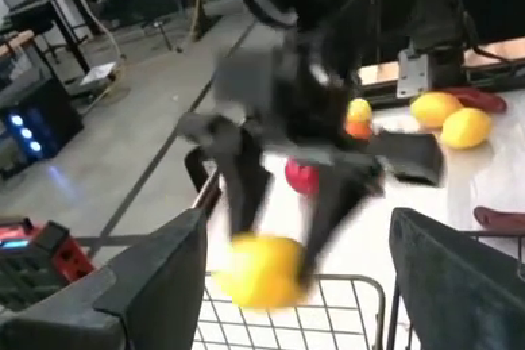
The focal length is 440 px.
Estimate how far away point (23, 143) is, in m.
3.480
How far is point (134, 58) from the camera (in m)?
5.038
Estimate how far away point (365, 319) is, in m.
0.450
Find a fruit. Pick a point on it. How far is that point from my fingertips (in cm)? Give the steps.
Where the fingertips would meet: pixel (298, 230), depth: about 11.0 cm
Fruit: pixel (464, 134), depth: about 59.1 cm
Ahead = object depth - fingertip depth = 59.1 - 11.0 = 48.1 cm
Right of the fingertips: about 27.1 cm
Down from the fingertips: about -4.6 cm
Straight-line distance = sqrt(ahead^2 + right^2 + down^2) = sqrt(48.1^2 + 27.1^2 + (-4.6)^2) = 55.4 cm
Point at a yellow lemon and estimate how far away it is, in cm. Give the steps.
Position in the image: (258, 283)
Edge pixels: (223, 272), (297, 272)
Size in the image = 297 - 223 = 74 px
Actual size: about 4.6 cm
Depth = focal length * actual size / size in the image = 440 * 4.6 / 74 = 27.4 cm
